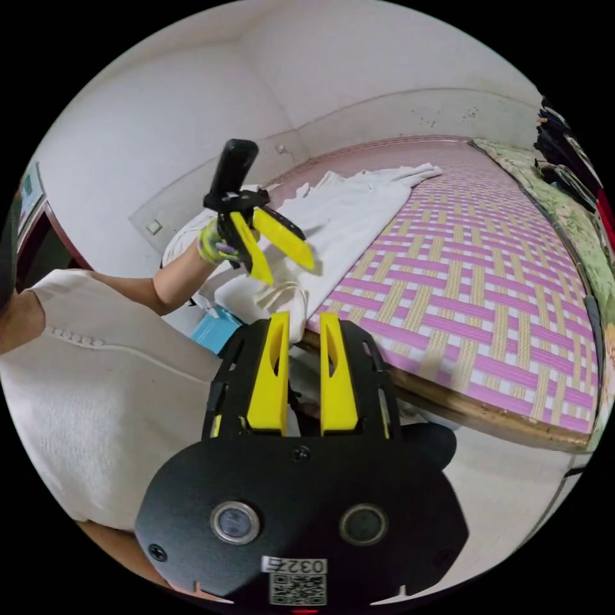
### Distance of pixel (403, 225) from the lens?
0.224m

### How far is pixel (446, 371) from where the picture was taken?
0.100m

### How far is pixel (403, 225) to pixel (446, 371)?
0.214m

